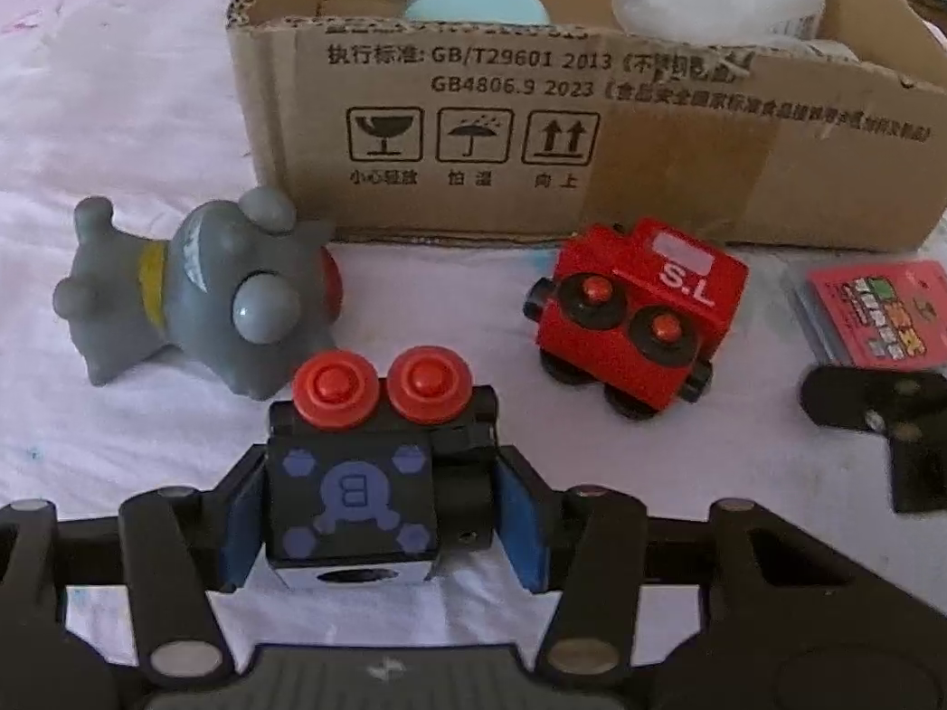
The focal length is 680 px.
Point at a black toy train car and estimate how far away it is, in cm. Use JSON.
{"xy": [355, 490], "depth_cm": 12.7}
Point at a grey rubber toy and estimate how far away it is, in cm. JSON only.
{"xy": [211, 289], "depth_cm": 15.4}
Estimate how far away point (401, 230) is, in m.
0.206
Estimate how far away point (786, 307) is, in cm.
19.6
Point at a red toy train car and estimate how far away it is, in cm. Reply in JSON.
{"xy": [642, 309], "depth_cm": 16.1}
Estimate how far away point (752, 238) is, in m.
0.202
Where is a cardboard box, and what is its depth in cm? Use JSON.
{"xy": [573, 127], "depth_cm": 17.2}
